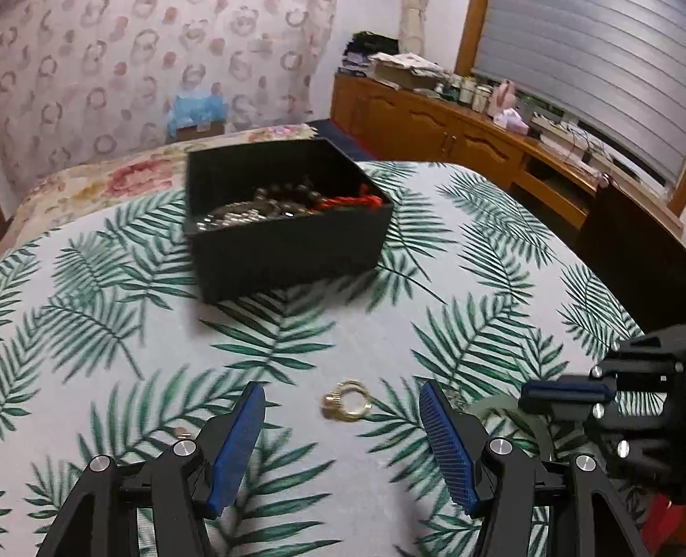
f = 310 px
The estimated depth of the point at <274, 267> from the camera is 187mm.
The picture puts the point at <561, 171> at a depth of 936mm.
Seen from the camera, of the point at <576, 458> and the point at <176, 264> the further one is the point at <176, 264>.
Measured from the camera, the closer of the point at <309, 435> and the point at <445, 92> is the point at <309, 435>.
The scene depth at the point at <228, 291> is 185mm.
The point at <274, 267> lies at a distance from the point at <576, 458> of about 178mm.
